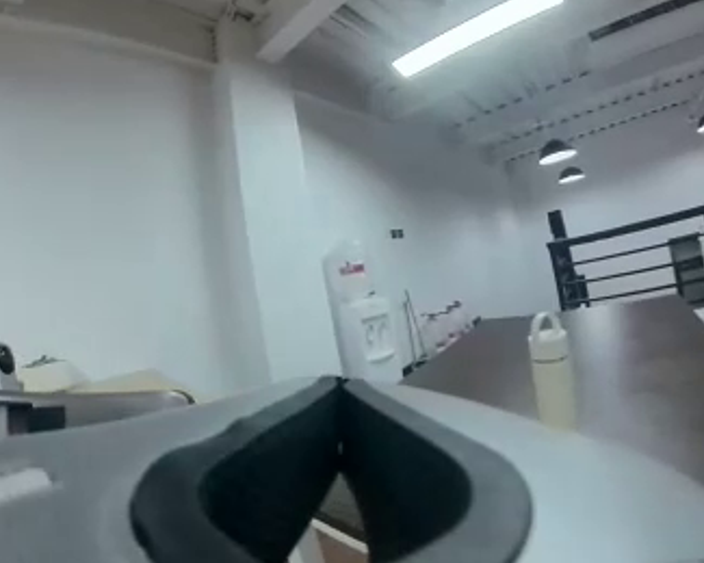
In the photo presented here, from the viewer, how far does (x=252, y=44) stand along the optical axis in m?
1.76

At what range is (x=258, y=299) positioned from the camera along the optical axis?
1721 millimetres

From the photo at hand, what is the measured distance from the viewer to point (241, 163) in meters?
1.69

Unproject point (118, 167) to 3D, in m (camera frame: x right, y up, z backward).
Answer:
(-1.239, 0.558, -1.415)

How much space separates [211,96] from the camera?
71.16 inches

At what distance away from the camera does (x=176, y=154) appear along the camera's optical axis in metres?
1.65

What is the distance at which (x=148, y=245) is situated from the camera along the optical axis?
1.54 meters

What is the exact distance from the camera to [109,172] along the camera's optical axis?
1.38 meters

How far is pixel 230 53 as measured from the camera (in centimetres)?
164.6

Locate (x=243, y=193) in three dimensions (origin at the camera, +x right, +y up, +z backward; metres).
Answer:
(-0.599, 0.473, -1.691)

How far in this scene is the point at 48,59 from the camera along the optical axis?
3.531 feet
